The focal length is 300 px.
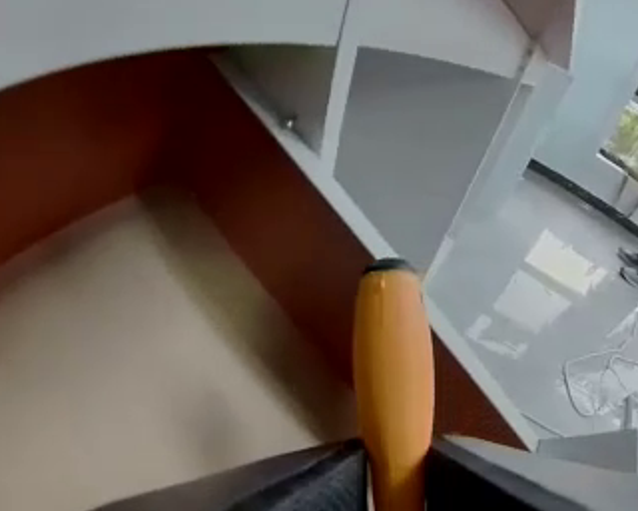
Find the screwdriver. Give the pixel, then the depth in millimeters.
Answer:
[395,384], 86 millimeters

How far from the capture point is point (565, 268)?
1.177 m

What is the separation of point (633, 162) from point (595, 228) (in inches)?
39.76

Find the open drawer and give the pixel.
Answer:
[52, 384]

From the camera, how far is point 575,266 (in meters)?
1.207

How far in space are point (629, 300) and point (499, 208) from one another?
0.912m

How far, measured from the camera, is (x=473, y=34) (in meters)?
0.210

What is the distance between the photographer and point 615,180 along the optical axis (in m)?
1.762

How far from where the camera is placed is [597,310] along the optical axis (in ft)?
3.179

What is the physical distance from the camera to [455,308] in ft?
2.971

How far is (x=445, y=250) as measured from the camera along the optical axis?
3.738 ft

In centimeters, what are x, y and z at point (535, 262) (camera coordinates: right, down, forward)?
(100.6, 1.2, 117.8)

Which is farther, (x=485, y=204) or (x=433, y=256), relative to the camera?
(x=485, y=204)

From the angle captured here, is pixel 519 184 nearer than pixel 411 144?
No

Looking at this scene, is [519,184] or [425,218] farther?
[519,184]

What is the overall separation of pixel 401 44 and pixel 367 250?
0.129m

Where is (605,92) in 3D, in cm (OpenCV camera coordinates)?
(210.0, -138.1, 155.0)

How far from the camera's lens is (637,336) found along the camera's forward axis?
2.843ft

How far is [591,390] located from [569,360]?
13.1cm
